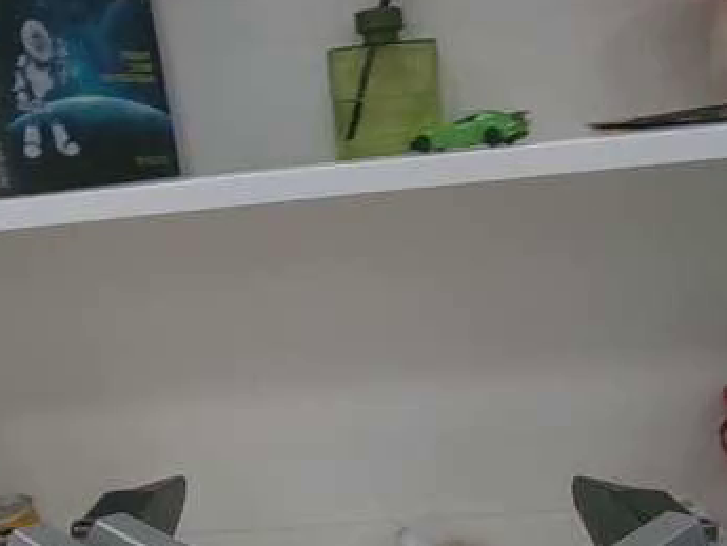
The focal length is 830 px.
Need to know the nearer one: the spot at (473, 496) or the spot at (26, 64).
The spot at (26, 64)
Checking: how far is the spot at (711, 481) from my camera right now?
29.3in
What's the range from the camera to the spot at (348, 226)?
28.6in
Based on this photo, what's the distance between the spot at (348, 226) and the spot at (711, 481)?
15.6in
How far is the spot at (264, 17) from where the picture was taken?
27.5in
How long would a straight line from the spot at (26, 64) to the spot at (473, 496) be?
20.4in
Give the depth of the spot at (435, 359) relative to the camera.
29.2in
